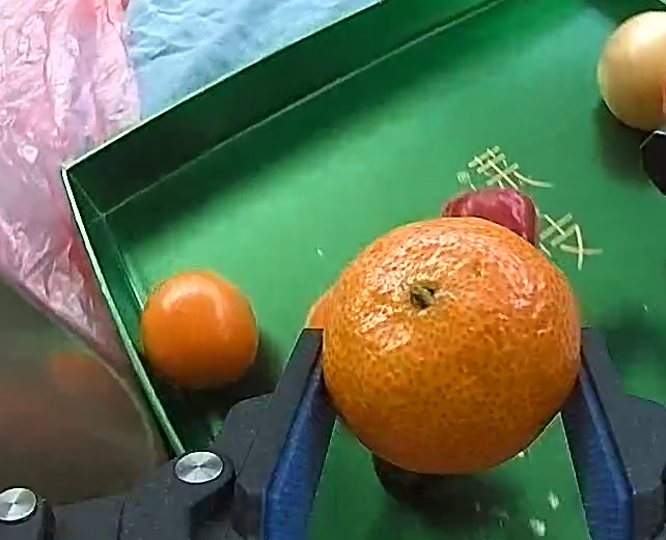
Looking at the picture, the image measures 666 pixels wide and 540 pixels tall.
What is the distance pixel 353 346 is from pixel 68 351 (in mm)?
89

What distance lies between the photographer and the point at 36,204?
247 mm

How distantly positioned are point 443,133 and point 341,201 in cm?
5.2

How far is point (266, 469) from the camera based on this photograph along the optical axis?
8.5 cm

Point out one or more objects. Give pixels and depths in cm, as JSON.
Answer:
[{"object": "large orange", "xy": [448, 344], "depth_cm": 9.2}]

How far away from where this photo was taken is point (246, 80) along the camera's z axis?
0.253 meters

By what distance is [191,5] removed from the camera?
324 millimetres

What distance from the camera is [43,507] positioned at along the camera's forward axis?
0.077 meters

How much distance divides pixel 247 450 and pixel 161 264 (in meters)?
0.165

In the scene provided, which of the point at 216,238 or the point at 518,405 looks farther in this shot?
the point at 216,238

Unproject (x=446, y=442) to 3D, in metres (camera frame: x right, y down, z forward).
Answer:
(0.017, 0.027, 0.095)

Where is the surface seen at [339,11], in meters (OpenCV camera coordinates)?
(0.001, -0.129, 0.302)

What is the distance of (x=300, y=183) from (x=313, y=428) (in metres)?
0.161

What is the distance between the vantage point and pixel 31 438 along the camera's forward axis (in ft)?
0.376

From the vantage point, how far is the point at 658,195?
0.727 feet

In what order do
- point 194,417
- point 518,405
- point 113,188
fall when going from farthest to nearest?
point 113,188, point 194,417, point 518,405

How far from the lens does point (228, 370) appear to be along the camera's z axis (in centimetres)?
20.0

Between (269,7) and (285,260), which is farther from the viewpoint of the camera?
(269,7)
